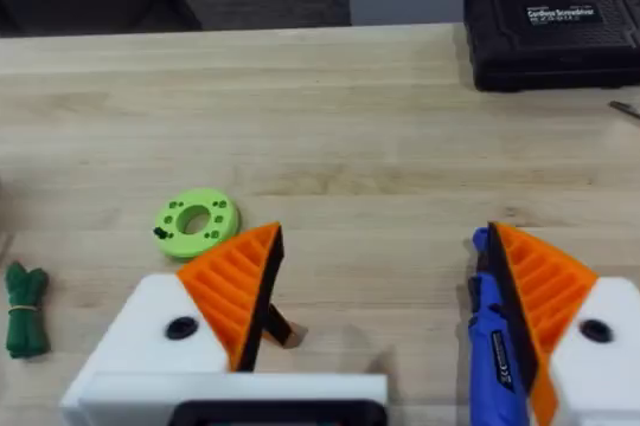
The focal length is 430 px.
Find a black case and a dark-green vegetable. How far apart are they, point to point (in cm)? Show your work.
Black case: pixel (563, 34), depth: about 54.6 cm
Dark-green vegetable: pixel (23, 310), depth: about 43.2 cm
Gap across the image: about 67.0 cm
Depth gap = 54.6 - 43.2 = 11.4 cm
Distance = sqrt(gap across the image^2 + depth gap^2) = sqrt(67.0^2 + 11.4^2) = 68.0 cm
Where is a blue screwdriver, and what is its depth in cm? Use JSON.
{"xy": [492, 343], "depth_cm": 37.2}
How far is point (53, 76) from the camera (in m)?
0.649
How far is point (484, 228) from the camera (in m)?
0.449
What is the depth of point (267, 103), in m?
0.596
